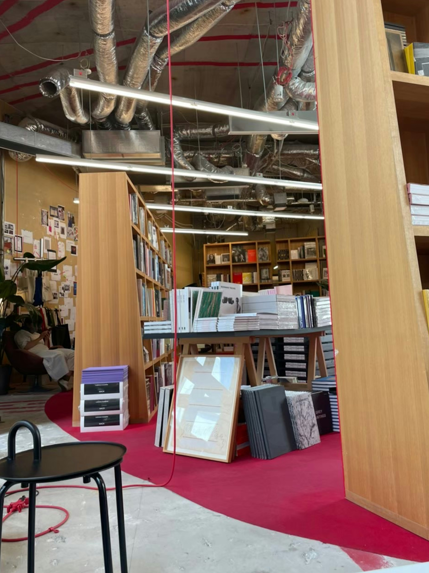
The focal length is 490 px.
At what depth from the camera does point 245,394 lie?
3241 millimetres

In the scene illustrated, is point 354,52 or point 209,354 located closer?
point 354,52

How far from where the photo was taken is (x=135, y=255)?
16.3 feet

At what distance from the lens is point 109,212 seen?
187 inches

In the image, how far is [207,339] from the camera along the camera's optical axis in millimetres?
3580

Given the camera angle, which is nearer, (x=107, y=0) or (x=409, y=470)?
(x=409, y=470)

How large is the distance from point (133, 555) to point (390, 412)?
3.70 ft

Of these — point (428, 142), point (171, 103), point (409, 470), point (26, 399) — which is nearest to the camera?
point (409, 470)

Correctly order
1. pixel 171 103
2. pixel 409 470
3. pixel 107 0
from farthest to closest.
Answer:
1. pixel 107 0
2. pixel 171 103
3. pixel 409 470

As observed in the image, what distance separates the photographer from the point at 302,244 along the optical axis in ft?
40.9

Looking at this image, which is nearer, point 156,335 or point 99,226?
point 156,335

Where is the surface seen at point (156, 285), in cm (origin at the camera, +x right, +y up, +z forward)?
(-78, 1, 670)

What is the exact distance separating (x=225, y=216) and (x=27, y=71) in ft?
23.6

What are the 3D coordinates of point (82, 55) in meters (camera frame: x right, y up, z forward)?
(-1.86, 3.27, 6.85)

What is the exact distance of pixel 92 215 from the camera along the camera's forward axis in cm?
474

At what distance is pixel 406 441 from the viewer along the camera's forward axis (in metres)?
1.91

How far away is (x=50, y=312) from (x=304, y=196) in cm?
721

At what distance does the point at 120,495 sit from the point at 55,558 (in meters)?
0.70

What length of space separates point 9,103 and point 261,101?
4099 mm

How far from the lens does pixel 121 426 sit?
167 inches

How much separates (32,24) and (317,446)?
19.2ft

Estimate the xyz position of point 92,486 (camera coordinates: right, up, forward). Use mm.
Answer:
(-679, -1103, 2790)

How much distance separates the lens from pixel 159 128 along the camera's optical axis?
29.7 feet
